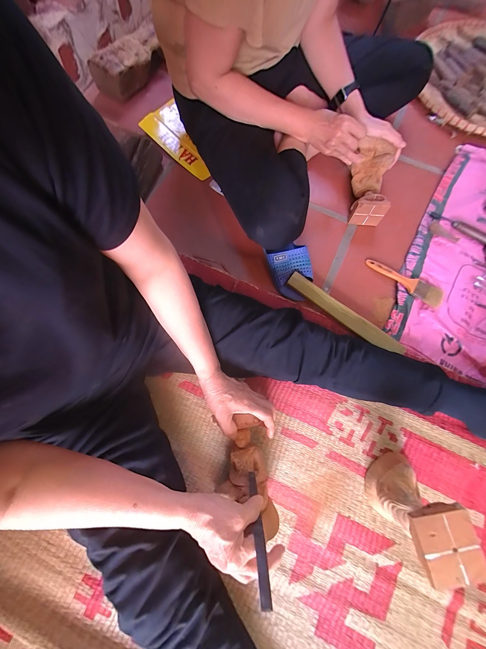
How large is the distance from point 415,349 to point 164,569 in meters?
0.59

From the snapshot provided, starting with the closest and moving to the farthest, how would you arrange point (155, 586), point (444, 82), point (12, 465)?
point (12, 465) → point (155, 586) → point (444, 82)

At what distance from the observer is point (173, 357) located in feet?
1.43

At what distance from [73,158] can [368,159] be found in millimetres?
632

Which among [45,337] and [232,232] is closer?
[45,337]

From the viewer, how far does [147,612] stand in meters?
0.31

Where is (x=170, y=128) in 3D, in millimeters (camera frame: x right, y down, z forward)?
(-198, -536, 645)

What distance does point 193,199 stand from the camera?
2.108 ft

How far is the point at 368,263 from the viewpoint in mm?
560

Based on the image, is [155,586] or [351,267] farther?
[351,267]

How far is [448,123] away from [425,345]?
2.050 ft

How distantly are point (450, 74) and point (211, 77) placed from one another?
0.72m

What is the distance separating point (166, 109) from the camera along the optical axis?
2.089ft

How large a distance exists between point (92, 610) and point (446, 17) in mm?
1619

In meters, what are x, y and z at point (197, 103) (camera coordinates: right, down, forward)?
(-0.094, -0.453, 0.484)

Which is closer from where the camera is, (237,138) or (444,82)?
(237,138)

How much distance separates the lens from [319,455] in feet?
1.52

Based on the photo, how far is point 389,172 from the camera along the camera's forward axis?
0.65 metres

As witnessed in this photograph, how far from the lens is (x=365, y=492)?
1.451 ft

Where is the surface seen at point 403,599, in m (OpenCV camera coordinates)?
(0.273, 0.468, 0.402)

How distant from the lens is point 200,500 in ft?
1.03

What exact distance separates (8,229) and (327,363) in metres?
0.41

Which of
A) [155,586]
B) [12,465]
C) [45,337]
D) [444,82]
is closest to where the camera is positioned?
[45,337]
